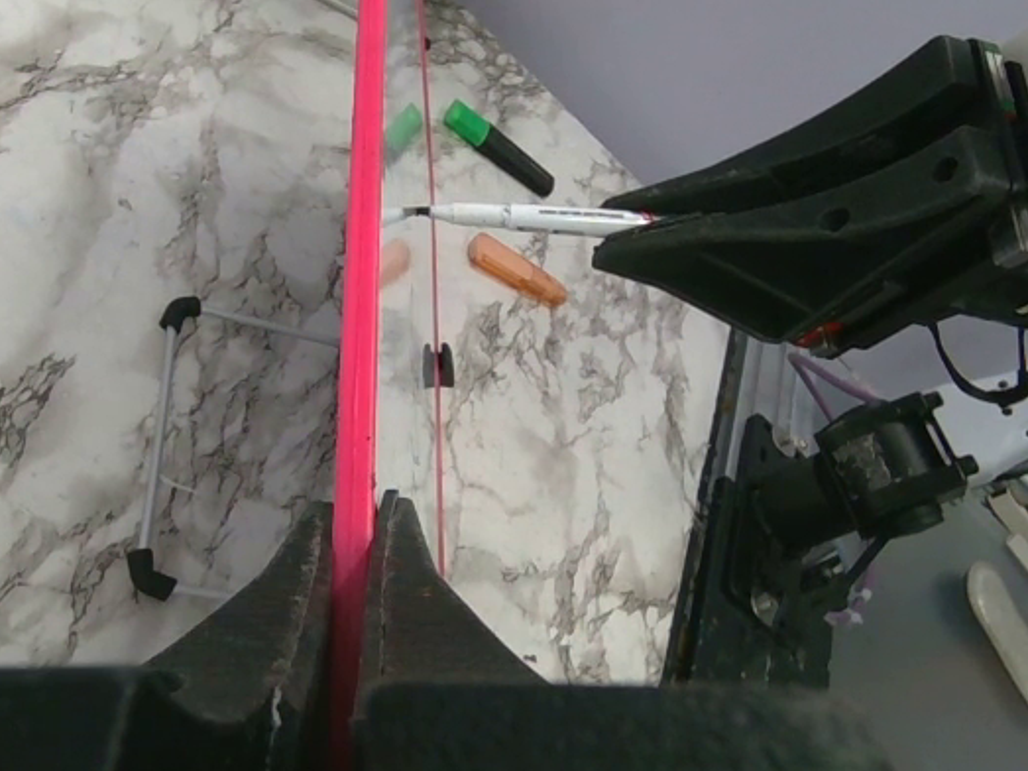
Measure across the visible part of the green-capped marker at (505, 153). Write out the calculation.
True size ~ 10.4 cm
Edge pixels: (449, 110), (551, 189)
Apparent size = sqrt((551 - 449)**2 + (189 - 110)**2) = 129 px
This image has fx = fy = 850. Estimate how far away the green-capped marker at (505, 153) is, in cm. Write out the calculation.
Distance from the camera = focal length * true size / apparent size = 850 * 10.4 / 129 = 68.5 cm
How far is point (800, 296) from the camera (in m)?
0.30
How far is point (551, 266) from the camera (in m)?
0.65
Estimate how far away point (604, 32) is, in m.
0.77
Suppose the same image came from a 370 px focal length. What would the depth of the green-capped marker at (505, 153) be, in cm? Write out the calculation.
Distance from the camera = focal length * true size / apparent size = 370 * 10.4 / 129 = 29.8 cm
